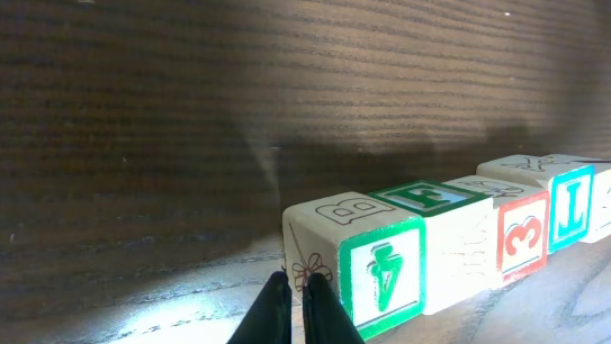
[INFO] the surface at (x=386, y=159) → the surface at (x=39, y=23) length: 4.2 in
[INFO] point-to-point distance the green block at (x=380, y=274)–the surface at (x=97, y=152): 3.0 in
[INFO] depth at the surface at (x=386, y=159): 5.2 in
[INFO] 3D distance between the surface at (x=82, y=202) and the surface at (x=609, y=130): 10.4 in
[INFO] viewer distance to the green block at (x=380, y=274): 3.6 in
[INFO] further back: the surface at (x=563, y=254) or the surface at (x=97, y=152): the surface at (x=563, y=254)
